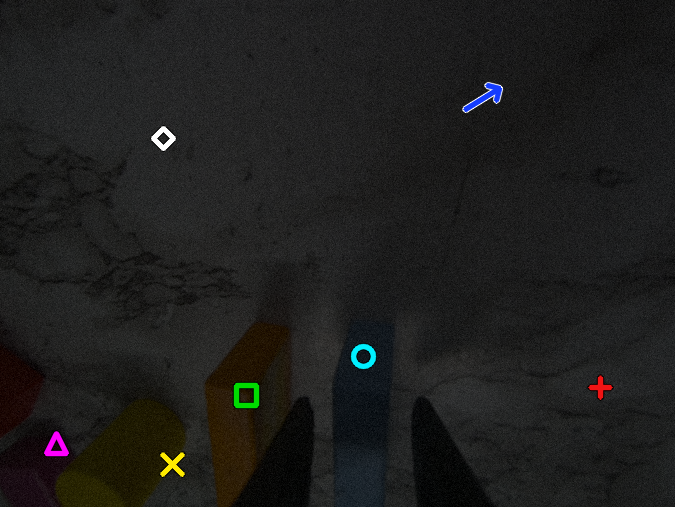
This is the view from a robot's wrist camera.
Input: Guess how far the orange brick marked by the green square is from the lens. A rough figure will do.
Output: 0.09 m.
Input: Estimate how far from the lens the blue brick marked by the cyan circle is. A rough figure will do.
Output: 0.09 m.
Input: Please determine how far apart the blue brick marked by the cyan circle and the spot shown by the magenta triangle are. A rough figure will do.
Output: roughly 0.17 m
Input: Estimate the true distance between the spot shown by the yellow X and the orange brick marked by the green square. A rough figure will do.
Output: It's about 0.10 m.
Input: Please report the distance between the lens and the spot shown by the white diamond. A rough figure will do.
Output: It's roughly 0.10 m from the lens.
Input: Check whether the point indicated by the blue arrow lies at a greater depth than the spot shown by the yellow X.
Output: no
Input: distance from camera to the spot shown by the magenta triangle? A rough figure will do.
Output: That's 0.17 m.
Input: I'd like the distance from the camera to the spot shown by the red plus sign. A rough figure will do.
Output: Its depth is about 0.09 m.
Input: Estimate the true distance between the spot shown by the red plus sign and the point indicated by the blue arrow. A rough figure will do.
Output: 0.09 m or so.
